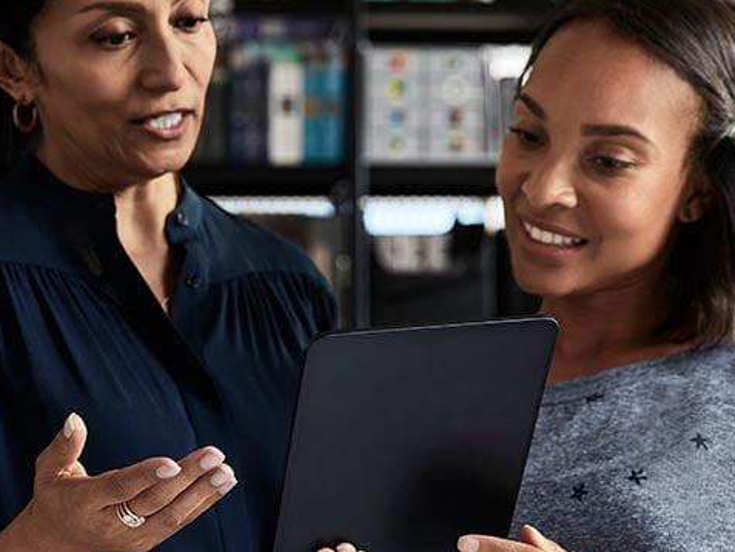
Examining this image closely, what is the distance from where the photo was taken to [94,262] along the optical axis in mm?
1185

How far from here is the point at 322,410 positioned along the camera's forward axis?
981mm

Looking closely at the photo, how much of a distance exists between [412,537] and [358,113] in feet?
7.57

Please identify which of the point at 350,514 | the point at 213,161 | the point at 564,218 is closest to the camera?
the point at 350,514

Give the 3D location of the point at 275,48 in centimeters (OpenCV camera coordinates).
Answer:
(-21, -53, 333)

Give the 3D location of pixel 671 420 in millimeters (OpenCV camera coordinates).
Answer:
(261, 124, 1255)

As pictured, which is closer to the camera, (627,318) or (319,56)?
(627,318)

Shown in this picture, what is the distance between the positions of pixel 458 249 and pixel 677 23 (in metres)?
2.04

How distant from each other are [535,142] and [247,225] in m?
0.28

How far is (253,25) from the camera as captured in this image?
3428 mm

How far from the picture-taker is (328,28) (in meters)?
3.45

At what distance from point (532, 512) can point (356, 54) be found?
216cm

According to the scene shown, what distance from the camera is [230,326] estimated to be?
49.1 inches

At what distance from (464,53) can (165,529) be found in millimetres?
2560

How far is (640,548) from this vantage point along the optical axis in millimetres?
1178

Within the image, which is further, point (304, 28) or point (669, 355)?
point (304, 28)

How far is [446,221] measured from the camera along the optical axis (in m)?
3.63

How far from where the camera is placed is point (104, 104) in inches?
46.3

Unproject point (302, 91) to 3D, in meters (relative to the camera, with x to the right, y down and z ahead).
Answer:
(-0.15, -0.42, 3.32)

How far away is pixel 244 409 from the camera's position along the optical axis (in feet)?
3.96

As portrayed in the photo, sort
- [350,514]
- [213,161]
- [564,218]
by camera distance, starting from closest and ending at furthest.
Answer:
[350,514] < [564,218] < [213,161]

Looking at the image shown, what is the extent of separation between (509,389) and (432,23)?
249cm

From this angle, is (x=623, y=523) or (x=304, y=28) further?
(x=304, y=28)
